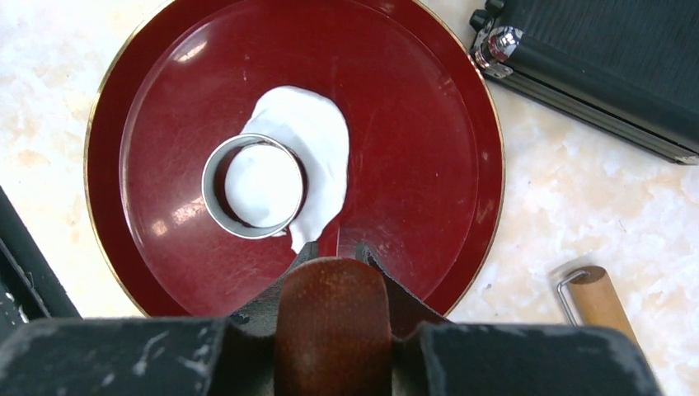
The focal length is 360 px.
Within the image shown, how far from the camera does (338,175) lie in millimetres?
275

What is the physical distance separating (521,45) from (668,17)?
0.325 ft

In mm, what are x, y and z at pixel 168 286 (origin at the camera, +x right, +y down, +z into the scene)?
(-143, 68, 279)

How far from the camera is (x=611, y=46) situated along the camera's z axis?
22.6cm

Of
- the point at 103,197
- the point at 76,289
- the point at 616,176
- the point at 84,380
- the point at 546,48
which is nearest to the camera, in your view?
the point at 84,380

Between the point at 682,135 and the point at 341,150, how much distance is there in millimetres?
237

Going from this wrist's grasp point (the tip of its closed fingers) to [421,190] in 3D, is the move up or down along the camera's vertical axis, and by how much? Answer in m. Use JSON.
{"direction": "up", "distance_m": 0.029}

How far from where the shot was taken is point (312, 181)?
0.275m

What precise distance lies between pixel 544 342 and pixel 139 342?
0.037 m

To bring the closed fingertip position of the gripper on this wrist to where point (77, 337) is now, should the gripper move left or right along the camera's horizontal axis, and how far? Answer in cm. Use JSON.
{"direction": "left", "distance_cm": 2.2}

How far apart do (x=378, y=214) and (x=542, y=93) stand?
0.150 meters

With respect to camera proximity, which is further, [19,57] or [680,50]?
[19,57]

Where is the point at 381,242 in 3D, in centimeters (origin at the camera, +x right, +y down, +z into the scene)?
(2.5, 3.4, 28.8)

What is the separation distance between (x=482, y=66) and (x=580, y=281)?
189 millimetres

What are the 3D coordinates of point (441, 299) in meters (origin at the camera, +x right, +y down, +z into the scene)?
(0.073, 0.078, 0.283)

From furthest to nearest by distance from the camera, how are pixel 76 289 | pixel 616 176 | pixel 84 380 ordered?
pixel 616 176, pixel 76 289, pixel 84 380

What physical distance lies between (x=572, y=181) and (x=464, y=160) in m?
0.098

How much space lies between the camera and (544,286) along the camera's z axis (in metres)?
0.305

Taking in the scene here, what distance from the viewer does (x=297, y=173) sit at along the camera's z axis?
10.52 inches

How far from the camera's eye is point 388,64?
0.914 ft

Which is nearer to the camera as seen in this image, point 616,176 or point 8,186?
point 8,186

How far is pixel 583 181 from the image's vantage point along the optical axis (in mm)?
300

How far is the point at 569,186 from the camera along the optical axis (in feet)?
0.983

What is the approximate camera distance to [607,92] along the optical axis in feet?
0.758

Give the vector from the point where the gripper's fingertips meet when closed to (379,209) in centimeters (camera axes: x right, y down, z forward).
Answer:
(2.8, -1.4, 13.7)

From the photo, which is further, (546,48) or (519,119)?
(519,119)

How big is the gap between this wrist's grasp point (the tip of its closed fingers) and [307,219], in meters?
0.133
